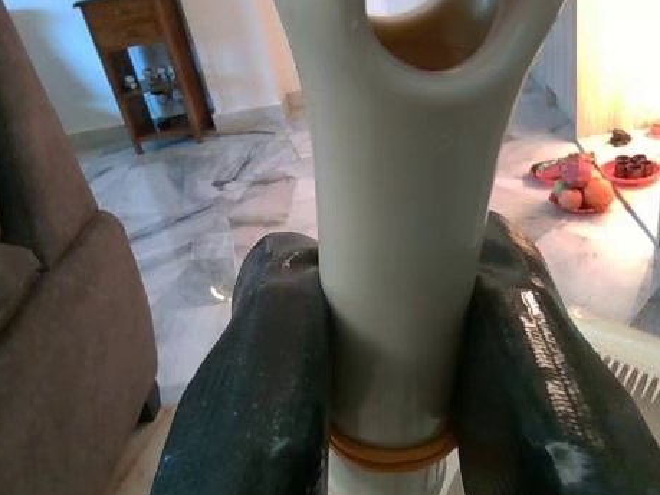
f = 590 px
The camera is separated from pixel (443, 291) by 7.2 centimeters.
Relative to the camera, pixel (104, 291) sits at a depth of 99.0 centimeters.
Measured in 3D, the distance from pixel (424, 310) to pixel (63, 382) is 91.1 centimeters.
